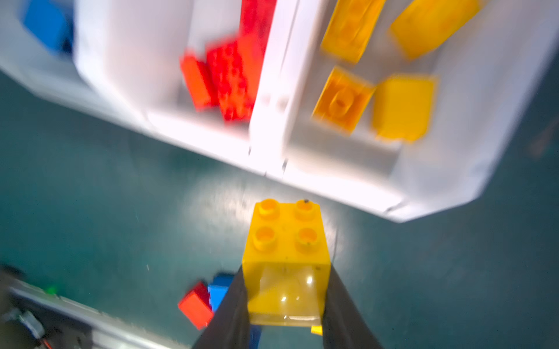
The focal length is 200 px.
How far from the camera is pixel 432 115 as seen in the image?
0.501ft

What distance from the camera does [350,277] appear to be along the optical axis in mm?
215

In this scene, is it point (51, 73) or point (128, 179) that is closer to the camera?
point (51, 73)

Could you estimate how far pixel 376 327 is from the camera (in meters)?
0.22

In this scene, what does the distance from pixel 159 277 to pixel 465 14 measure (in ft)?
1.24

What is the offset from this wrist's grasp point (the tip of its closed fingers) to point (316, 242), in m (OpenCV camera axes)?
(0.016, -0.020, -0.014)

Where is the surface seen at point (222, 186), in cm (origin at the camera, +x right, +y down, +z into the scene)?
(-6.4, 2.4, 21.6)

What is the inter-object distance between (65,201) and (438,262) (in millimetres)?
441

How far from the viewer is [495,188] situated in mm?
178

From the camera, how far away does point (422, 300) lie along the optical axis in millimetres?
208

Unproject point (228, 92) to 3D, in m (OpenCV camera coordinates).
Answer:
(-0.045, -0.057, 0.169)

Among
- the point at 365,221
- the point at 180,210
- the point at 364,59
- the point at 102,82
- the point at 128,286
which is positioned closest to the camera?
the point at 102,82

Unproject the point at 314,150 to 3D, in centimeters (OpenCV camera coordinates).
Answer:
(3.3, -1.2, 19.0)

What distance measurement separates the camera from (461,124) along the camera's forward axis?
12.4cm

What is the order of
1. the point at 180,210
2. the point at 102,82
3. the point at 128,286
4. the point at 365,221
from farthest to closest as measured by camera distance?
the point at 128,286, the point at 180,210, the point at 365,221, the point at 102,82

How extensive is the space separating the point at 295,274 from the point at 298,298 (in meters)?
0.01

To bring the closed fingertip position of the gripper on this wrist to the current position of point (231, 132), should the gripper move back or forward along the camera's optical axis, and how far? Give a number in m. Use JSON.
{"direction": "forward", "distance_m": 0.070}

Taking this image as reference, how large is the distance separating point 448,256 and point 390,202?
0.355ft

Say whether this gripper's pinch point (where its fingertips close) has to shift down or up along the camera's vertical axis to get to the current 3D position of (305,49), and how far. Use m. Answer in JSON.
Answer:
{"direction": "up", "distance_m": 0.109}

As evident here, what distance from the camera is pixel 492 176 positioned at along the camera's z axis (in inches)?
6.94

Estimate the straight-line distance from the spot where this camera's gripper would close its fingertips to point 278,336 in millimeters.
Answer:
212

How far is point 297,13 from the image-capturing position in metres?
0.10

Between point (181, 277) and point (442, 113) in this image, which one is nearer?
point (442, 113)

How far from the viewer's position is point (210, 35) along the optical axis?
186 mm

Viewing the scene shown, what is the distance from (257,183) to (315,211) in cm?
11.9

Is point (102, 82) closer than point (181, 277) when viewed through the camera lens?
Yes

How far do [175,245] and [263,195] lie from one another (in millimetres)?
129
